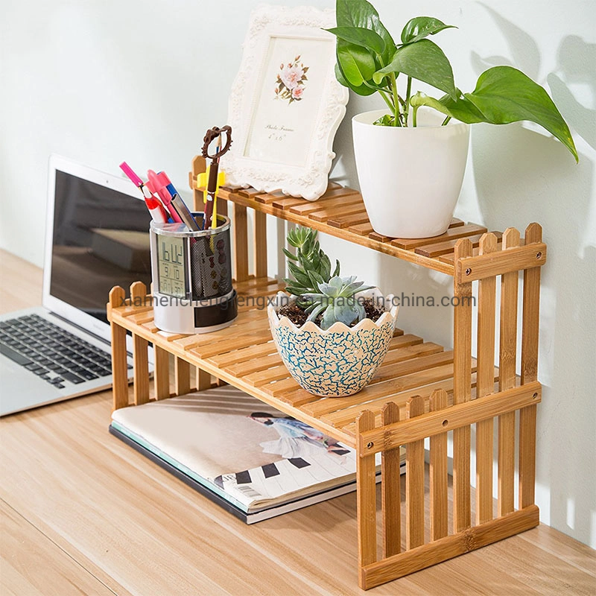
From where this photo was taken, how far away is the metal mesh pen cup, in m?
=> 1.34 meters
Could you estimate how far the pink pen at (147, 195) is from the camera, in m?
=> 1.35 meters
Please report the distance between the lens and the magazine at (240, 450). Answer in m.
=> 1.35 meters
